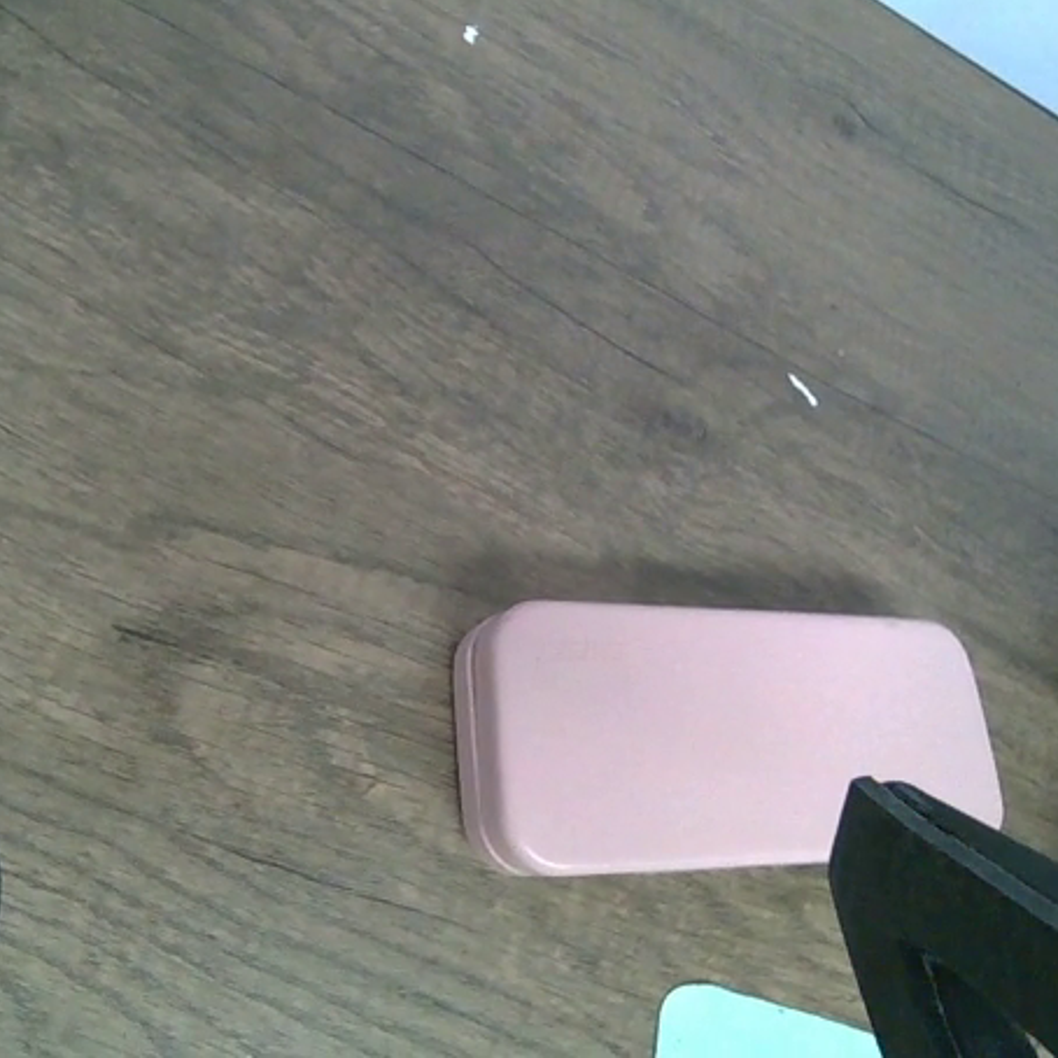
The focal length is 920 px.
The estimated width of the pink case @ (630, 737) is 6.7 cm.
